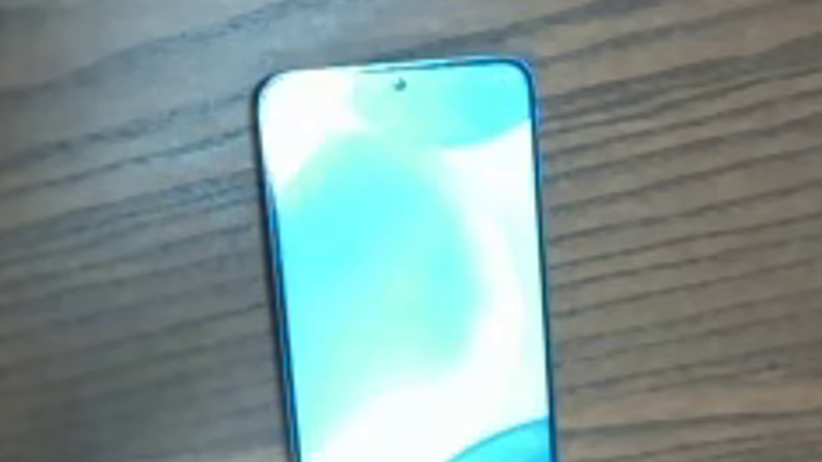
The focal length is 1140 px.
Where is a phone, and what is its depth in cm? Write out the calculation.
Pixel: (393, 141)
Edge pixels: (285, 359), (546, 342)
Span in pixels = sqrt((546 - 285)^2 + (359 - 342)^2) = 262 px
Physical span: about 7.3 cm
Depth = focal length * physical span / span in pixels = 1140 * 7.3 / 262 = 31.8 cm
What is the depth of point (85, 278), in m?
0.294
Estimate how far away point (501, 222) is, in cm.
31.1
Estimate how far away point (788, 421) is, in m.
0.355
